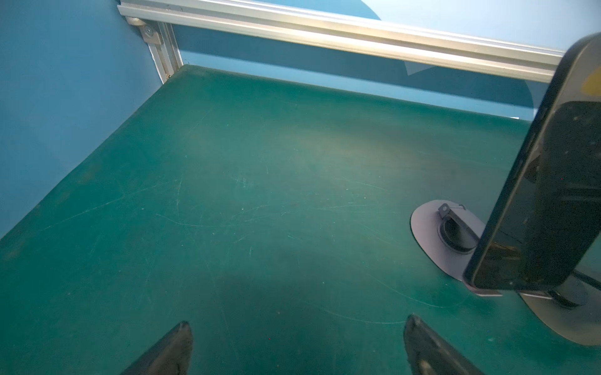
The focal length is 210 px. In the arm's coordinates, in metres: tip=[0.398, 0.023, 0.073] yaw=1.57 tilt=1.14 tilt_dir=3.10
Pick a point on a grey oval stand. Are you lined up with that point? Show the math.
Grey oval stand: at (451, 261)
Where the gripper would land if it went straight down: (286, 348)
Gap right in the picture: about 0.148 m
Gap up in the picture: about 0.061 m
Picture right, in the arm's axes = (cos(yaw), sin(yaw)) = (cos(1.57), sin(1.57)) = (0.001, 1.000)
Picture up, in the arm's axes = (-sin(yaw), cos(yaw)) = (-1.000, 0.001)
Move = gap right * picture right + gap up * picture up = 0.148 * (0.001, 1.000) + 0.061 * (-1.000, 0.001) = (-0.061, 0.148) m
Goal = tip + move = (0.398, 0.023) + (-0.061, 0.148) = (0.337, 0.171) m
Distance to move = sqrt((-0.061)^2 + 0.148^2) = 0.160 m
Lined up (within 0.02 m)? 0.160 >= 0.02, so no
